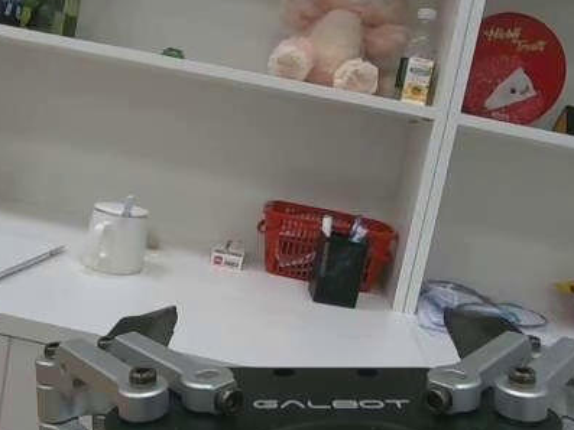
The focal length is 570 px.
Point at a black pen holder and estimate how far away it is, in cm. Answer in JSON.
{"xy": [337, 274], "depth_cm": 92.0}
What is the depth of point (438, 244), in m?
1.19
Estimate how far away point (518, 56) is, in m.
1.07
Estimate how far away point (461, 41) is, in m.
0.91
